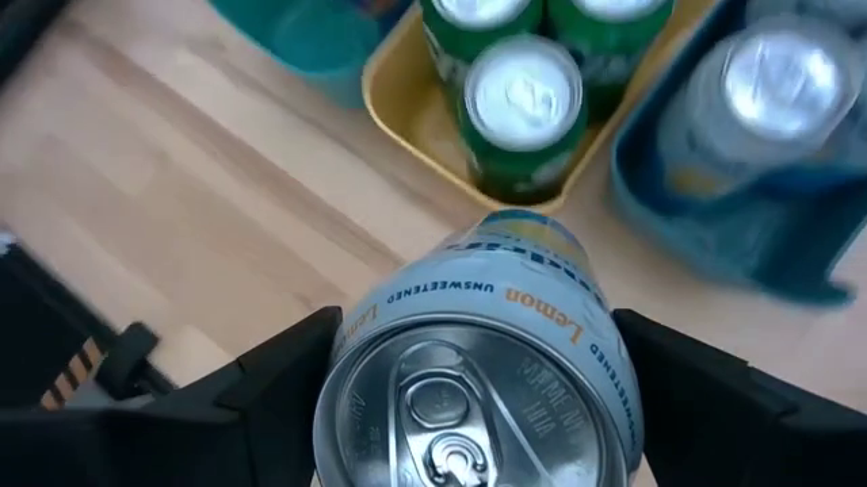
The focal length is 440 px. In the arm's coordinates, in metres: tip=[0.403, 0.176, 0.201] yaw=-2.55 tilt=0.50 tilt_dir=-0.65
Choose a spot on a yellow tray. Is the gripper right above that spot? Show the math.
Yellow tray: pixel (404, 100)
Going straight down, the gripper lands at: (475, 321)
Error right in the picture ≈ -0.063 m
Error up in the picture ≈ 0.141 m
Picture right, in the arm's axes = (cos(yaw), sin(yaw)) = (cos(-2.55), sin(-2.55)) = (-0.830, -0.558)
Picture up, in the arm's axes = (-sin(yaw), cos(yaw)) = (0.558, -0.830)
Move = error right × picture right + error up × picture up = -0.063 × (-0.830, -0.558) + 0.141 × (0.558, -0.830) = (0.131, -0.082) m
Goal = tip + move = (0.403, 0.176) + (0.131, -0.082) = (0.534, 0.094) m
Length of the move = √(0.131² + (-0.082)²) = 0.155 m
Lined up (within 0.02 m)? 0.155 ≥ 0.02, so no
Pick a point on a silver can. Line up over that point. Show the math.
Silver can: pixel (756, 112)
Going straight down, the gripper lands at: (475, 321)
Error right in the picture ≈ 0.115 m
Error up in the picture ≈ 0.085 m
Picture right, in the arm's axes = (cos(yaw), sin(yaw)) = (cos(-2.55), sin(-2.55)) = (-0.830, -0.558)
Picture up, in the arm's axes = (-sin(yaw), cos(yaw)) = (0.558, -0.830)
Move = error right × picture right + error up × picture up = 0.115 × (-0.830, -0.558) + 0.085 × (0.558, -0.830) = (-0.048, -0.135) m
Goal = tip + move = (0.403, 0.176) + (-0.048, -0.135) = (0.355, 0.041) m
Length of the move = √((-0.048)² + (-0.135)²) = 0.143 m
Lined up already (within 0.02 m)? 0.143 ≥ 0.02, so no
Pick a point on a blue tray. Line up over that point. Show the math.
Blue tray: pixel (766, 242)
Going straight down, the gripper lands at: (475, 321)
Error right in the picture ≈ 0.178 m
Error up in the picture ≈ 0.042 m
Picture right, in the arm's axes = (cos(yaw), sin(yaw)) = (cos(-2.55), sin(-2.55)) = (-0.830, -0.558)
Picture up, in the arm's axes = (-sin(yaw), cos(yaw)) = (0.558, -0.830)
Move = error right × picture right + error up × picture up = 0.178 × (-0.830, -0.558) + 0.042 × (0.558, -0.830) = (-0.124, -0.134) m
Goal = tip + move = (0.403, 0.176) + (-0.124, -0.134) = (0.279, 0.042) m
Length of the move = √((-0.124)² + (-0.134)²) = 0.183 m
Lined up already (within 0.02 m)? 0.183 ≥ 0.02, so no
